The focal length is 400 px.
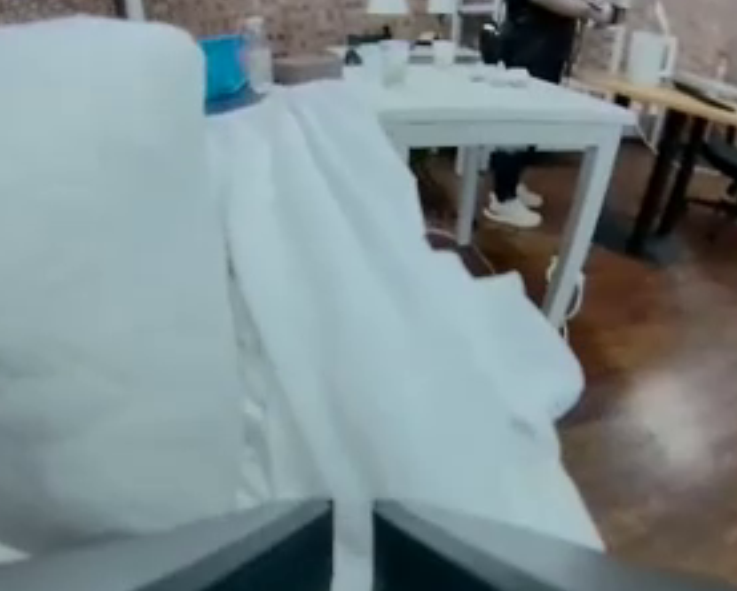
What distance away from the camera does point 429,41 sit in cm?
227.1

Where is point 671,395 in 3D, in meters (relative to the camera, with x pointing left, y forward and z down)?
(-0.965, 1.087, 0.309)

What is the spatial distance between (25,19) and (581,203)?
11.329 ft

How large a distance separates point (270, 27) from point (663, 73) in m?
2.287

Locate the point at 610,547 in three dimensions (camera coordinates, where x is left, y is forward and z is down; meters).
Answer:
(-0.576, 0.770, 0.586)

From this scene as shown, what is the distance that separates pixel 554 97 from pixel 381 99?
0.430m

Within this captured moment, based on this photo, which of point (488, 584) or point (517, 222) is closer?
point (488, 584)

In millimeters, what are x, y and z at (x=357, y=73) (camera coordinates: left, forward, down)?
(24, 963, -573)

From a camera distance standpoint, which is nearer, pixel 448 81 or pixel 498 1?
pixel 448 81

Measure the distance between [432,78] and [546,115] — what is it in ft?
1.269

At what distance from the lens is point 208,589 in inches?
2.45

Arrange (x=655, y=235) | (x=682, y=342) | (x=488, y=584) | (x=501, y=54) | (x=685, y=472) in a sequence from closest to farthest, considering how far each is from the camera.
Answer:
(x=488, y=584) < (x=685, y=472) < (x=682, y=342) < (x=501, y=54) < (x=655, y=235)

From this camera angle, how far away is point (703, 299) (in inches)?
56.99

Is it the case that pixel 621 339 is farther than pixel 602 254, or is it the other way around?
pixel 602 254

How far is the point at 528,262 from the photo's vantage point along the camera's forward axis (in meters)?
1.679

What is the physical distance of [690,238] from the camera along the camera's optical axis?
183.6cm

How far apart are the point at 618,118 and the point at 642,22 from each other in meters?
3.097

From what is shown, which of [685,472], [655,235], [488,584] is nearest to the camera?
[488,584]

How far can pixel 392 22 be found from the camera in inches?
96.31

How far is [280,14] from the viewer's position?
2306 mm

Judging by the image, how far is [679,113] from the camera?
1.263m

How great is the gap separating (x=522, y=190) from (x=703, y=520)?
1662mm

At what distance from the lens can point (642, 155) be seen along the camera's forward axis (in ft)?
9.193
